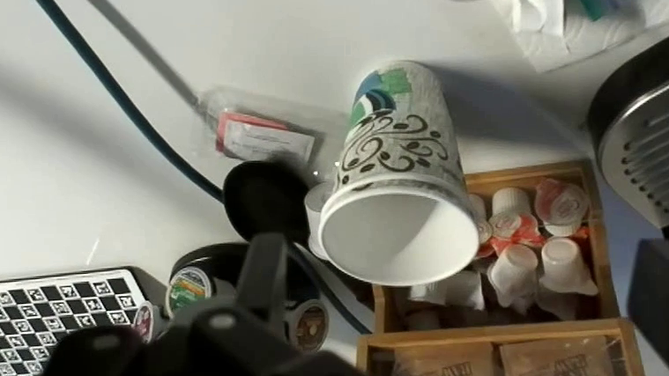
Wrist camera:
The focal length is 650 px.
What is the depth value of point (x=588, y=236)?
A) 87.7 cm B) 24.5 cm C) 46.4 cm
C
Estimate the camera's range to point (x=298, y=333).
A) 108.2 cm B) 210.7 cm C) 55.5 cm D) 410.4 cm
C
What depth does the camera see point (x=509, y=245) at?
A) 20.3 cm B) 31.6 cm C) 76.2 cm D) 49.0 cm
D
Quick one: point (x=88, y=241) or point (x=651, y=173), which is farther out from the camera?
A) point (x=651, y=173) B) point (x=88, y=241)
B
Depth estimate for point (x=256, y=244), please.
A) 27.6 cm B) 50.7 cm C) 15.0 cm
C
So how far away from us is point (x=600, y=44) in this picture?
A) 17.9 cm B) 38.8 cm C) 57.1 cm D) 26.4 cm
B
